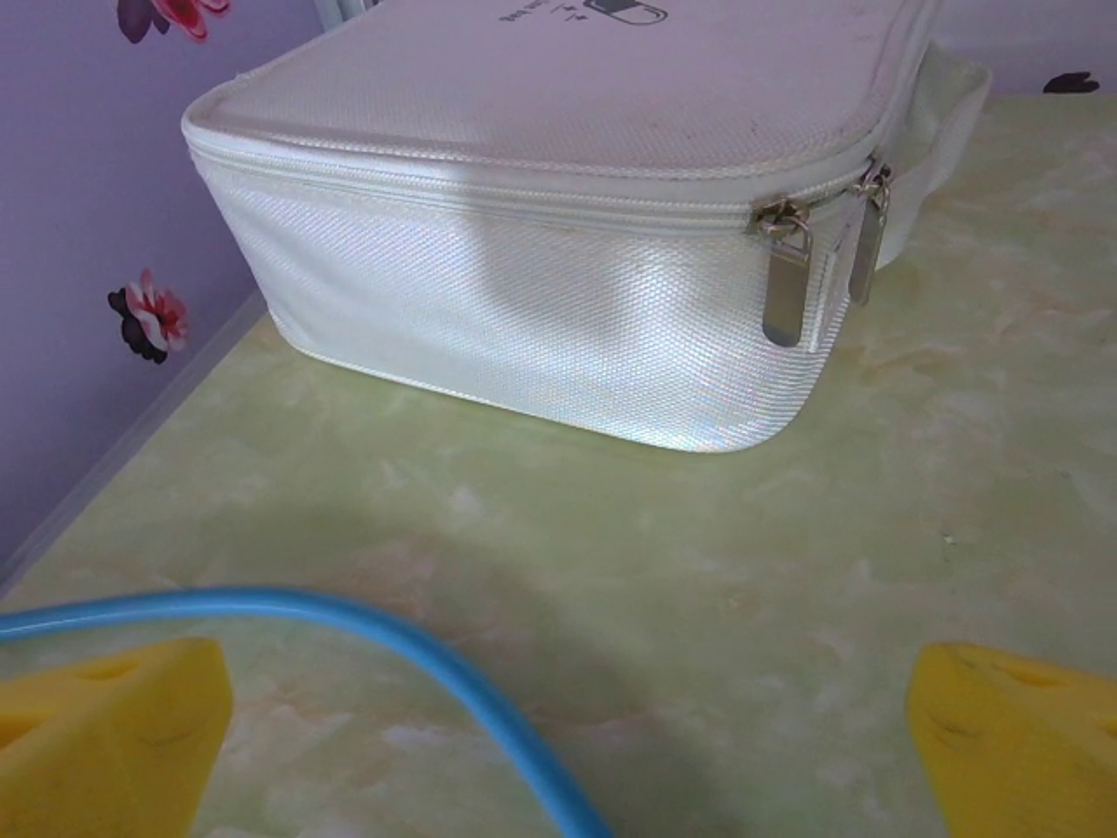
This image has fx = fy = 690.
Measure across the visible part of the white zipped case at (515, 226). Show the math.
Real span ~ 23.2 cm
Edge pixels: (229, 226), (911, 226)
Apparent span = 911 - 229 = 682 px
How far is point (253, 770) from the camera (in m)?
0.165
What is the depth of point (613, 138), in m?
0.169
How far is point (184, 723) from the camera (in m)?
0.085
